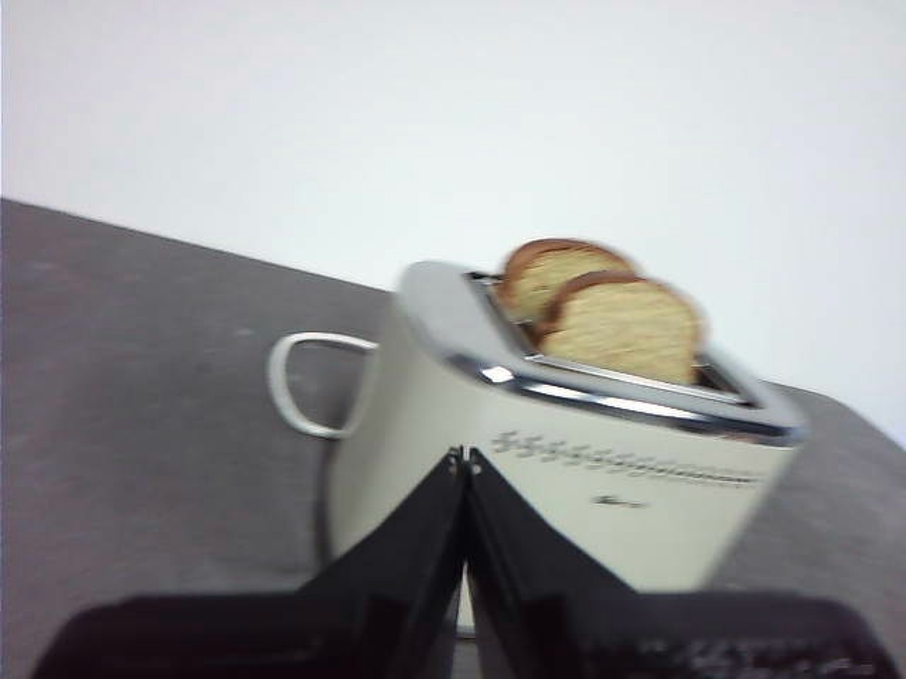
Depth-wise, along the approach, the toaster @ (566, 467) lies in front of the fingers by sixteen centimetres.
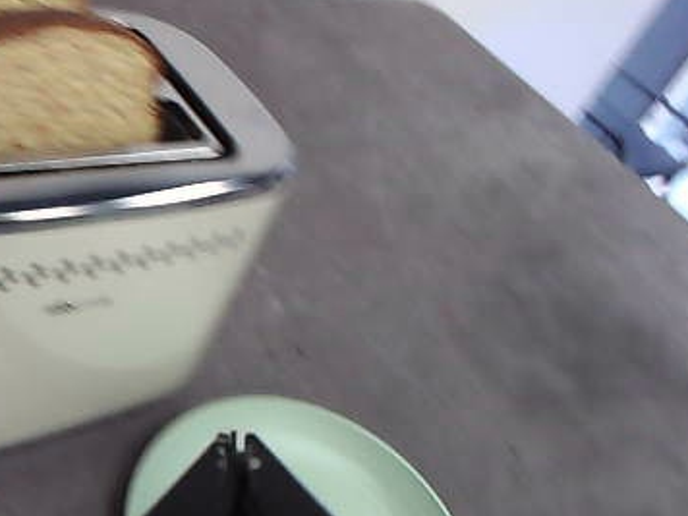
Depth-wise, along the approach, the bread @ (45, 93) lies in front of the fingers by twenty-five centimetres.
